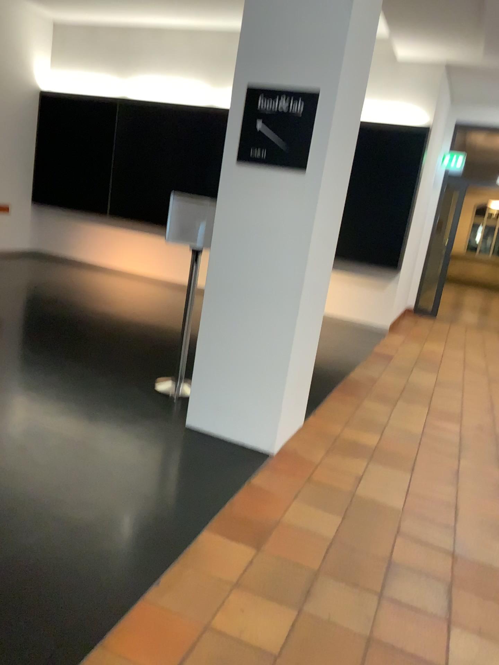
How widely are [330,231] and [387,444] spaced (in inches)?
53.3

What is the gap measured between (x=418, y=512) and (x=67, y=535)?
1610 millimetres

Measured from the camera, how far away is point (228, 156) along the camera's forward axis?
303cm

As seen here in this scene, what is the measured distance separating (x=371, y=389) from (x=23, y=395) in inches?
101

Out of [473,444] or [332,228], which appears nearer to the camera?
[332,228]

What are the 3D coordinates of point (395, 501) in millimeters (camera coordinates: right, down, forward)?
(722, 869, 2732)

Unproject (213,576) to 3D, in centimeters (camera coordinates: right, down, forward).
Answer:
(-13, 91, 201)

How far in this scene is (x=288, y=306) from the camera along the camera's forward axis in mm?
3033

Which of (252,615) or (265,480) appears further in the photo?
(265,480)

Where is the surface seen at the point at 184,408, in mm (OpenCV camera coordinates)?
(-404, 521, 3492)

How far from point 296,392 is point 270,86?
67.5 inches

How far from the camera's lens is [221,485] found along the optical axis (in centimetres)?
263

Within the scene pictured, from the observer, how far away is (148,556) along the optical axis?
6.76 ft

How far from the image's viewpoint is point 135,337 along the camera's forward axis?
477 centimetres

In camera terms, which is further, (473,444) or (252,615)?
(473,444)

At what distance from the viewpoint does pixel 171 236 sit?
386 cm

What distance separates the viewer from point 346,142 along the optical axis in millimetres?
3139

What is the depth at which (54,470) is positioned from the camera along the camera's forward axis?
2.54 meters

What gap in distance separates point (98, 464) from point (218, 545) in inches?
30.5

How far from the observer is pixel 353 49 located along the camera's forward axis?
280cm

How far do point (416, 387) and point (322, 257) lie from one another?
2.05m

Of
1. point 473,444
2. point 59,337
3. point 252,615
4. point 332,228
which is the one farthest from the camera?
point 59,337

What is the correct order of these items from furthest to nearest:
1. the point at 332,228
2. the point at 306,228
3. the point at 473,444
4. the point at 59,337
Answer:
the point at 59,337 → the point at 473,444 → the point at 332,228 → the point at 306,228
